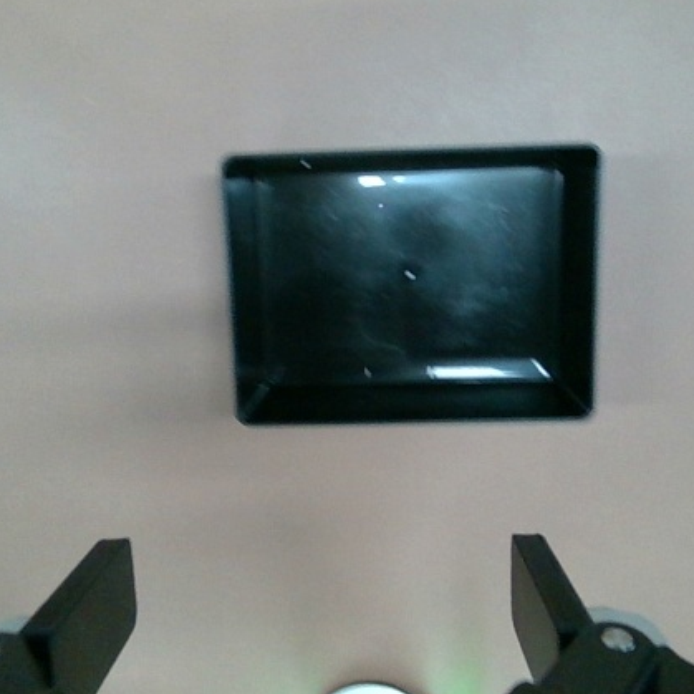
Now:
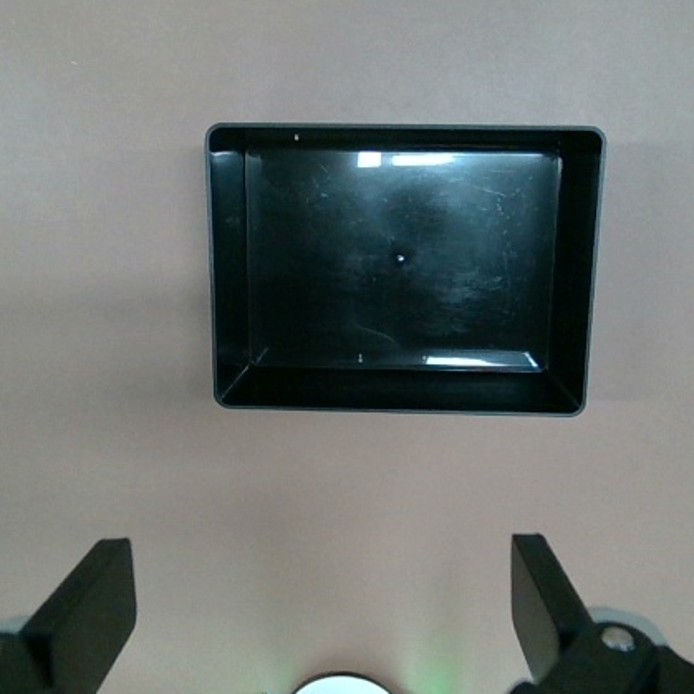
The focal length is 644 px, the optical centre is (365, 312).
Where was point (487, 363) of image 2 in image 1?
[498, 373]
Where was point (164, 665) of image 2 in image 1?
[193, 680]
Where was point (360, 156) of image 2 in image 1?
[366, 179]
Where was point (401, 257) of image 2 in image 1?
[410, 273]
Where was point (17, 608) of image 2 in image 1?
hidden
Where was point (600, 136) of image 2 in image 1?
[596, 151]
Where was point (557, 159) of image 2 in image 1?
[557, 174]
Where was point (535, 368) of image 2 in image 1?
[545, 376]
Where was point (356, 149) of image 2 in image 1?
[363, 173]
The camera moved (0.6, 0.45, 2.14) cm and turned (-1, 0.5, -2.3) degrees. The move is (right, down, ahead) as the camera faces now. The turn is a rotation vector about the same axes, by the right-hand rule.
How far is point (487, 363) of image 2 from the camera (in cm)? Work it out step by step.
Match in image 1: (498, 373)
Lens distortion: small
Without the rotation = (498, 373) rotated by (1, -0.5, 2.3) degrees = (490, 367)
Parallax in y = 367 - 363 = 4 px, too small to triangulate
Depth by eye ≈ 65.1 cm
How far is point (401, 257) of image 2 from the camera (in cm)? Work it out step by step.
Match in image 1: (410, 273)
Lens distortion: small
Without the rotation = (410, 273) rotated by (1, -0.5, 2.3) degrees = (406, 263)
Parallax in y = 263 - 257 = 6 px, too small to triangulate
Depth by eye ≈ 63.6 cm
